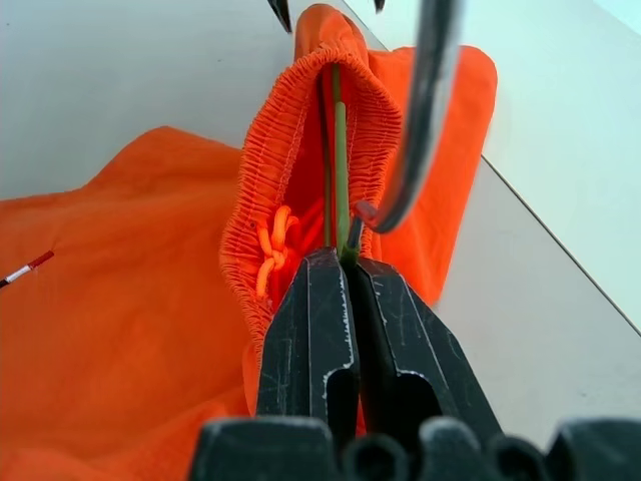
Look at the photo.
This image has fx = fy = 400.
Is the spot at pixel 130,202 or the spot at pixel 141,388 the nearer one?
The spot at pixel 141,388.
Which has the lower depth value, the spot at pixel 309,82 or the spot at pixel 101,220?
The spot at pixel 309,82.
Is it the spot at pixel 341,247 or the spot at pixel 179,180 that's farther from the camera?
The spot at pixel 179,180.
What depth would a depth sensor at the camera report for the spot at pixel 107,221 in centimeters?
24.2 cm.
distance the spot at pixel 341,247 and the spot at pixel 107,221
Measure in centimeters.
20.0 cm.
